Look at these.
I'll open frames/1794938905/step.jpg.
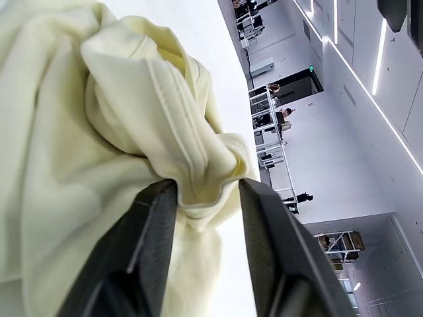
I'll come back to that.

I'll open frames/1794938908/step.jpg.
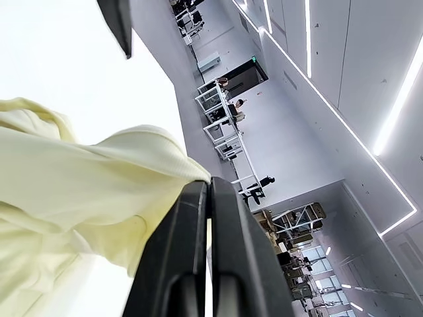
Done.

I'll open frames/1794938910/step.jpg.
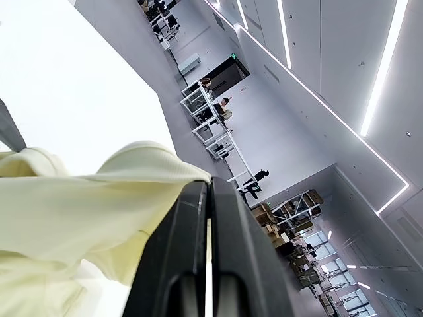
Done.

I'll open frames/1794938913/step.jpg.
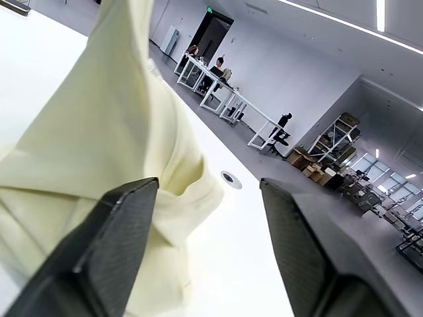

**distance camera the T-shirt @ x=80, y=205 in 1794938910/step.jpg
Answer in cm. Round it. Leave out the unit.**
12

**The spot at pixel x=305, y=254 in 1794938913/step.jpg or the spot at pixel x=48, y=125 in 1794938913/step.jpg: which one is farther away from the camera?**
spot at pixel x=48, y=125 in 1794938913/step.jpg

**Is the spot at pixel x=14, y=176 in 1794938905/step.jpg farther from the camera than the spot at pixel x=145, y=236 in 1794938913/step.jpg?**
nope

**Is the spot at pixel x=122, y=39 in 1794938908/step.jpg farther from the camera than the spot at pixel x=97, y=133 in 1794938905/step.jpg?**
yep

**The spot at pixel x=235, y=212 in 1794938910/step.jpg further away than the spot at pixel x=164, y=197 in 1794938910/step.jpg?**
nope

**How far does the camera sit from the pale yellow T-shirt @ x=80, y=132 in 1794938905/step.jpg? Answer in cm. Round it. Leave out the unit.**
9

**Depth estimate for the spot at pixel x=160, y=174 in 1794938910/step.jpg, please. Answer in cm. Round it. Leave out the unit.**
11

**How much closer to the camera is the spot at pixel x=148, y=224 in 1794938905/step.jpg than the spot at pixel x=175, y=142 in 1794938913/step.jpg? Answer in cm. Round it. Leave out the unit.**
6

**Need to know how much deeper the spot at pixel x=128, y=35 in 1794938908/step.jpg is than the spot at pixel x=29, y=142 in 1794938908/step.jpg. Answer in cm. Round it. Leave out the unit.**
3

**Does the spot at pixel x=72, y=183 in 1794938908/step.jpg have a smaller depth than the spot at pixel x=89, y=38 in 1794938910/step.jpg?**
yep

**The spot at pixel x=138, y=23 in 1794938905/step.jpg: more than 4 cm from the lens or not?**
yep

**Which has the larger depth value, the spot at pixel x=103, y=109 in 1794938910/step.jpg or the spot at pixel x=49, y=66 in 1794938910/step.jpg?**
spot at pixel x=103, y=109 in 1794938910/step.jpg

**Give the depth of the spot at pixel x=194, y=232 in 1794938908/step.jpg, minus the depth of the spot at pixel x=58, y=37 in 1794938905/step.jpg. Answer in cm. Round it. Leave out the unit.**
-2

